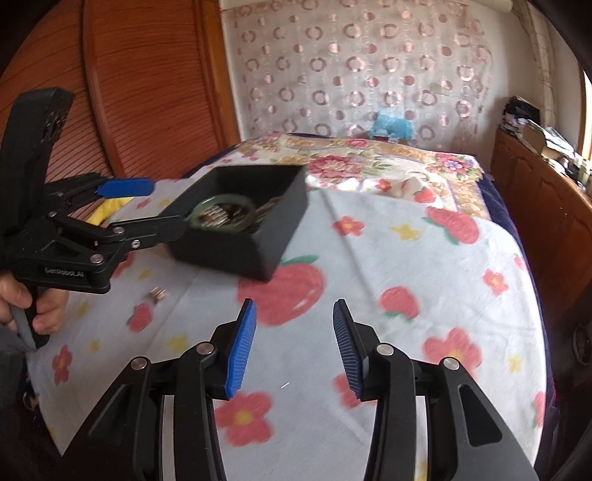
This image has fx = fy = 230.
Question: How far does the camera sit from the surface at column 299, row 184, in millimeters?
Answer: 231 mm

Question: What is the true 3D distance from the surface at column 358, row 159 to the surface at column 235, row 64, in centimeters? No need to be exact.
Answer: 173 cm

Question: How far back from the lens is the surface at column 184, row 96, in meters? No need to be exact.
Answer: 0.89 m

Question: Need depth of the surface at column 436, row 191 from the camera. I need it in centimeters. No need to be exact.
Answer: 80 cm

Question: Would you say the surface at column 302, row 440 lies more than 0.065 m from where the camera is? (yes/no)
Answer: yes

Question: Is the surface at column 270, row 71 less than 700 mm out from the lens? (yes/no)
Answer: no

